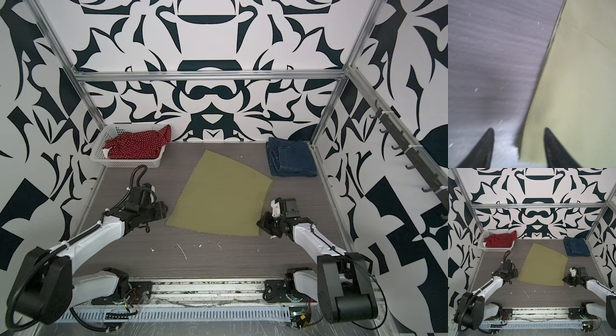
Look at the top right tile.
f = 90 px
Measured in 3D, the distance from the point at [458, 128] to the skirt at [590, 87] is 250mm.
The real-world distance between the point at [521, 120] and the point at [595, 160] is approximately 177mm.
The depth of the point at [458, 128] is 114mm.
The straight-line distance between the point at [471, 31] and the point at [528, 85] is 118mm.
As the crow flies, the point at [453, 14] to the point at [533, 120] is 195mm.
